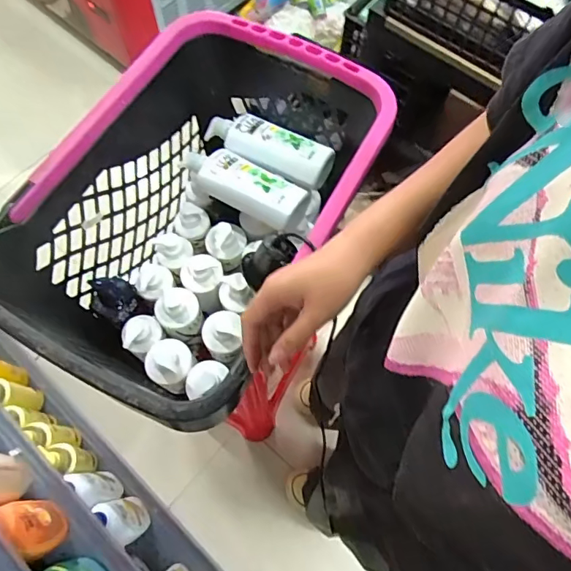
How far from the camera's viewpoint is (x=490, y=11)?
0.70 metres

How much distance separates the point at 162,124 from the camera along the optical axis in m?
0.76

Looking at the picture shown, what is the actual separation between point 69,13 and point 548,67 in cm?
174.9

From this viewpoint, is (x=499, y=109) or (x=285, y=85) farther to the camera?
(x=285, y=85)

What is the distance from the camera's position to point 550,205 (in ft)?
0.78

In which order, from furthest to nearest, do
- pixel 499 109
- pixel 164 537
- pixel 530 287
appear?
pixel 164 537 → pixel 499 109 → pixel 530 287

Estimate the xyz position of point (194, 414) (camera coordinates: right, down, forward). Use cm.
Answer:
(-9.4, 13.4, 48.7)

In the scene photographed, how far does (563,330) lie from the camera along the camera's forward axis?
0.22m

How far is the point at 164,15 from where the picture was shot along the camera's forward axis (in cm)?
161.4

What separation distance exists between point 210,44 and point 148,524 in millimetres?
978

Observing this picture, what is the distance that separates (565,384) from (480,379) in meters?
0.05

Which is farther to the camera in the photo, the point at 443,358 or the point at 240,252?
the point at 240,252

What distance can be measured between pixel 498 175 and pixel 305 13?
1457 mm

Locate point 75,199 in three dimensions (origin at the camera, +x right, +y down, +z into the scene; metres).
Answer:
(-0.298, -0.121, 0.657)

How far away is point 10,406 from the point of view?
1020 mm

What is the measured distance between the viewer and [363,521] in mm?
531

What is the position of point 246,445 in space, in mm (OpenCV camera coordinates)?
(-109, 448, 1316)

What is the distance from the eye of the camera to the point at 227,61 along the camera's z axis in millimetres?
742

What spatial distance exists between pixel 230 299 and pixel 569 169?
61.4 centimetres

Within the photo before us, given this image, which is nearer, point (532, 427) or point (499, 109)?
point (532, 427)

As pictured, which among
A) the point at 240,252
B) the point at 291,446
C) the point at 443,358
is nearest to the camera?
the point at 443,358

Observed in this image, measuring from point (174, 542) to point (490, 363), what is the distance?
3.482 feet

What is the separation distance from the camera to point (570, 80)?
0.25m
